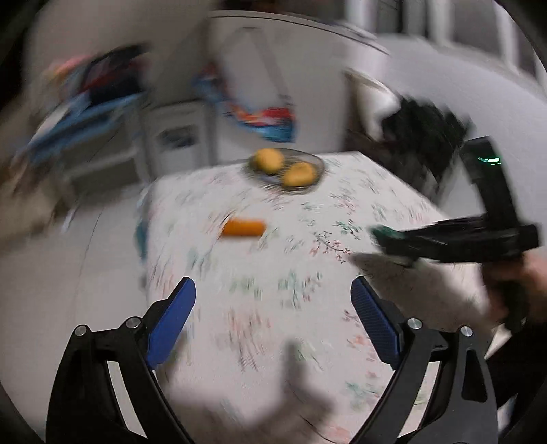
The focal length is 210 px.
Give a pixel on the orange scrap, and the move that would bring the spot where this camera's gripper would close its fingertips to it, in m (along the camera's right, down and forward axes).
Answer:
(243, 228), offset (-0.034, -0.028, 0.115)

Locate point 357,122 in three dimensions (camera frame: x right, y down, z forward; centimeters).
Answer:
(57.9, -67.4, 123.3)

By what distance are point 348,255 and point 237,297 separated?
13.8 cm

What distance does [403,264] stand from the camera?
22.2cm

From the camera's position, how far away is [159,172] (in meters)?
1.05

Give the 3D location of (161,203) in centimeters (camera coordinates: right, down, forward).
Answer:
(-17.0, -2.9, 29.1)

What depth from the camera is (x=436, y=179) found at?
80.7cm

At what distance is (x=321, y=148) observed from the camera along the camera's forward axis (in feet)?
4.47

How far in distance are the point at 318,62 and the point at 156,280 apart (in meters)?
1.31

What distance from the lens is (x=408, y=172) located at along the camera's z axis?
3.546ft

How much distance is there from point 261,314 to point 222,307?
0.04 m

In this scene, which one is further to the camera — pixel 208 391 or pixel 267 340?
pixel 267 340

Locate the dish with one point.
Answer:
(318, 164)

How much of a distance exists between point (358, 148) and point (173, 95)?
1228 mm

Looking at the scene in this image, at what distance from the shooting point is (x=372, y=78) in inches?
40.52

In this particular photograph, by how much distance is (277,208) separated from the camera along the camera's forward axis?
30.2 centimetres

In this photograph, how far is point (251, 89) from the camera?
0.95m

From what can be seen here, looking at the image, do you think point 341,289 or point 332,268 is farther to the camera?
point 332,268

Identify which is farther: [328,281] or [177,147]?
[177,147]
